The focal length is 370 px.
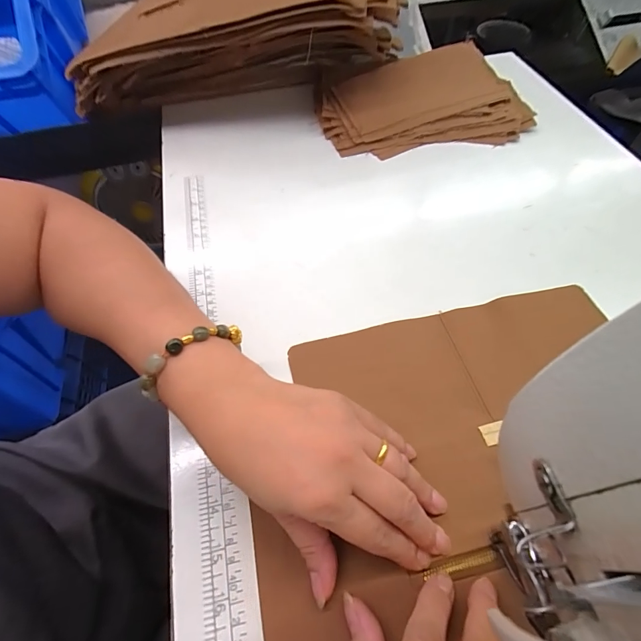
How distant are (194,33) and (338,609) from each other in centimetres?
53.0

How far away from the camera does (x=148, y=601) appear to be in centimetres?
34.8

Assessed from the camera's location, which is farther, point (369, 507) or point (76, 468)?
point (76, 468)

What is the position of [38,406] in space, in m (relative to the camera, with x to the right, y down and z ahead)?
(-0.447, 0.136, 0.586)

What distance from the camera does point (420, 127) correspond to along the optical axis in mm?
451

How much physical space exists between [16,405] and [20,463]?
0.235 meters

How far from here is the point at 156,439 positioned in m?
0.406

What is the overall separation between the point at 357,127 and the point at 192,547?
45.3 cm

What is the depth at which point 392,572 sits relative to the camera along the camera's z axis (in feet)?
0.715

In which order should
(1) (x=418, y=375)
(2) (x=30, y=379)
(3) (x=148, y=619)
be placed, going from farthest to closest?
1. (2) (x=30, y=379)
2. (3) (x=148, y=619)
3. (1) (x=418, y=375)

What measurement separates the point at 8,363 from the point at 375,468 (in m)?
0.594

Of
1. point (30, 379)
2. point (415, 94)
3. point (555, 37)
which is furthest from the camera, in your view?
point (555, 37)

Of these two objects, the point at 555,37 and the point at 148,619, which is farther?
the point at 555,37

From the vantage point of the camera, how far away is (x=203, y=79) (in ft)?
1.557

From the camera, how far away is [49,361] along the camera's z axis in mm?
646

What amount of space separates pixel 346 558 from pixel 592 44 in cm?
105.5

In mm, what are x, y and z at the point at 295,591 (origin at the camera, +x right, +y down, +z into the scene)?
(-15, 160, 219)

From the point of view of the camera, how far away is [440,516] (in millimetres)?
235

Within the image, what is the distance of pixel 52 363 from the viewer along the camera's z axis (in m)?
0.653

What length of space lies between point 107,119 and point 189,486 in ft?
1.683

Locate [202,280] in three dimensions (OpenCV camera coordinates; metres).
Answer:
(-0.110, -0.038, 0.346)

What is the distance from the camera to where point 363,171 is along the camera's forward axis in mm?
431

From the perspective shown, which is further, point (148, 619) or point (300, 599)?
point (148, 619)
